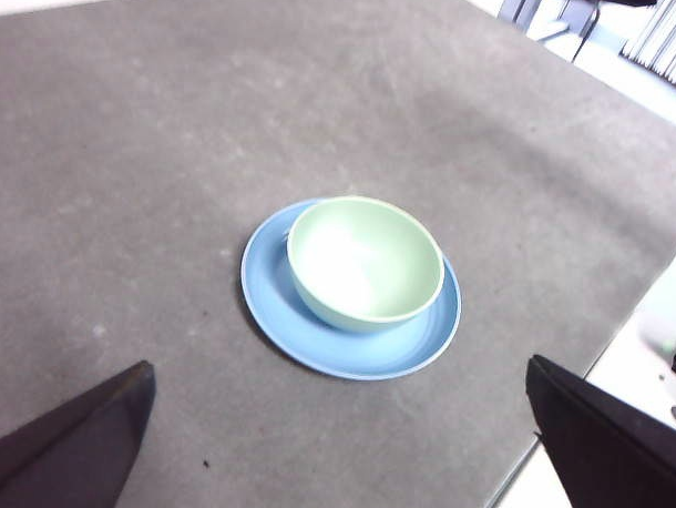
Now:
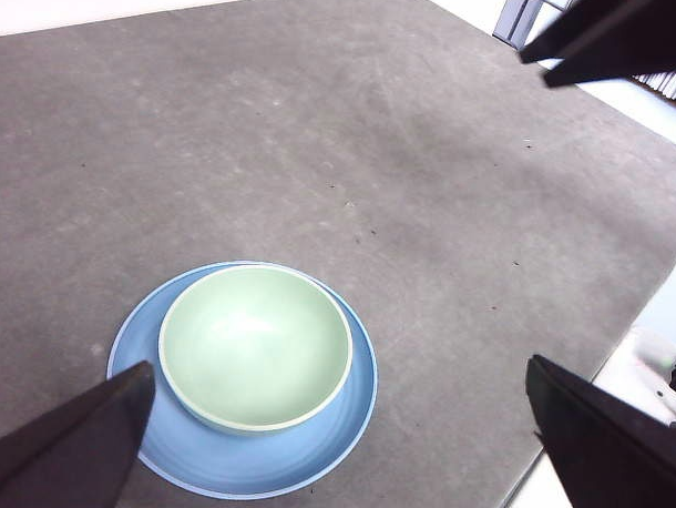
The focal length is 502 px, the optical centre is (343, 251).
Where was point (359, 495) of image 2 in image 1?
[360, 475]
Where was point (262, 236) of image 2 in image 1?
[263, 219]
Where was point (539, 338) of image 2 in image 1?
[541, 322]
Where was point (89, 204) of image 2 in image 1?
[90, 186]
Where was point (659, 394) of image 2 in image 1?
[661, 378]
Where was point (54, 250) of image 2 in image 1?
[56, 231]
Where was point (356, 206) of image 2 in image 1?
[358, 189]
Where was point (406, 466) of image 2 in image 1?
[407, 447]
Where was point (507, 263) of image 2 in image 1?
[509, 247]
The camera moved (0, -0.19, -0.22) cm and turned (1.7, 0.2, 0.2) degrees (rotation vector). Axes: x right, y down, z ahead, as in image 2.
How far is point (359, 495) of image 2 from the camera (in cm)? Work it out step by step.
In image 1: (360, 475)
Lens distortion: small
Without the rotation = (360, 475) rotated by (-1.7, -0.2, -0.2) degrees = (359, 493)
Shift in y = 493 - 495 = -2 px, too small to triangulate
Estimated depth ≈ 36.4 cm
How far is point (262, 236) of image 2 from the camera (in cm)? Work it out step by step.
In image 1: (263, 219)
Lens distortion: small
Without the rotation = (263, 219) rotated by (-1.7, -0.2, -0.2) degrees = (261, 234)
Shift in y = 234 - 236 = -2 px, too small to triangulate
Estimated depth ≈ 51.0 cm
